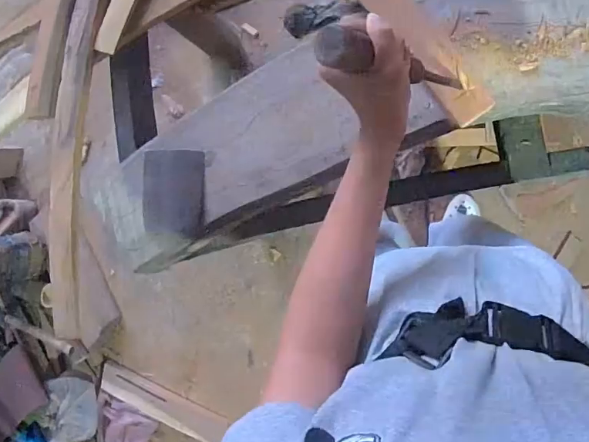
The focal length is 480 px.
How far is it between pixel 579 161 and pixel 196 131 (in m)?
0.50

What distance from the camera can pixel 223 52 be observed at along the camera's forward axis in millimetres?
1336

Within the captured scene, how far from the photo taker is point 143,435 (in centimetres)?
137.7

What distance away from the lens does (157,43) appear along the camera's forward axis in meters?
1.38

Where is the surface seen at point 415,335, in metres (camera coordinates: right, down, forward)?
(0.090, 0.087, 0.342)

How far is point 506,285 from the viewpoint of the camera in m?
0.37

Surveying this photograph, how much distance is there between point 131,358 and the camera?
137.2 cm

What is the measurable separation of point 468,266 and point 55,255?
0.57 metres

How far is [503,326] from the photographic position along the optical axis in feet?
1.05

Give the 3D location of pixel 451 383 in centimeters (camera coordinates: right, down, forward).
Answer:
(9.5, 10.2, 27.2)

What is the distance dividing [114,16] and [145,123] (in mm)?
177

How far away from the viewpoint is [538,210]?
1174mm

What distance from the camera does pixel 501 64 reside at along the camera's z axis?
19.03 inches

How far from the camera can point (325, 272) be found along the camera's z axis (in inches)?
14.64

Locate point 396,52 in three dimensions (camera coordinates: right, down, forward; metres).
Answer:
(0.071, -0.128, 0.337)
